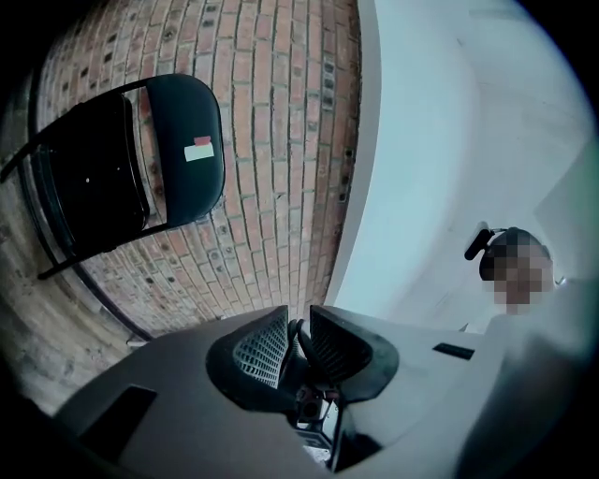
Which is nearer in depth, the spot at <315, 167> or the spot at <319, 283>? The spot at <315, 167>.
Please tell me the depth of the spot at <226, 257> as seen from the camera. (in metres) ~0.535 metres.
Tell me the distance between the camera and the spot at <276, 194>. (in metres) ~0.486 metres.
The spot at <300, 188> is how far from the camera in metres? ~0.509 metres.
